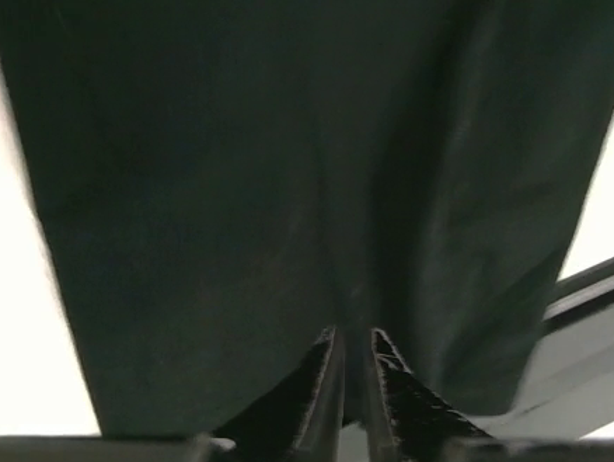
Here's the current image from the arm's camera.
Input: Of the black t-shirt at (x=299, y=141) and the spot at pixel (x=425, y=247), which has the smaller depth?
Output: The black t-shirt at (x=299, y=141)
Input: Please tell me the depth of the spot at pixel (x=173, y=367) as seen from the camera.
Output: About 240mm
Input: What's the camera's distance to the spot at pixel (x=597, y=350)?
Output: About 328mm
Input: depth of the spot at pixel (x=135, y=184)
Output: About 193mm
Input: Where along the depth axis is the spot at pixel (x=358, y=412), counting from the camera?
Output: About 296mm
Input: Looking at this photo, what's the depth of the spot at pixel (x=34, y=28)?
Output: About 163mm
